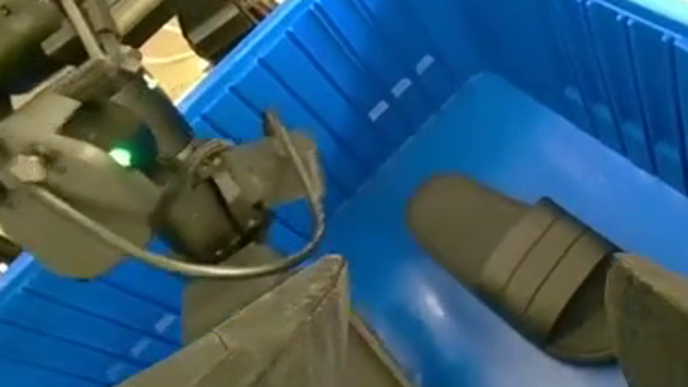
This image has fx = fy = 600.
<question>Where along the depth axis is the surface at (604, 183), counting from the camera? I need it in cm. Leave out the unit.</question>
<answer>47.9</answer>
<question>If I drew a straight line from the surface at (628, 133) to the surface at (255, 310), how long would it be? I need it in cm. Leave out the unit.</question>
<answer>43.1</answer>
<question>What's the range from the camera to the surface at (255, 310)? I need it in cm. Leave out the unit.</question>
<answer>8.3</answer>
<question>Out of the surface at (334, 94) and the surface at (216, 336), which one is the farther away?</question>
<answer>surface at (334, 94)</answer>
<question>I want to know how far the surface at (434, 334) is from the camera. I need it in cm. Leave out the unit.</question>
<answer>50.0</answer>
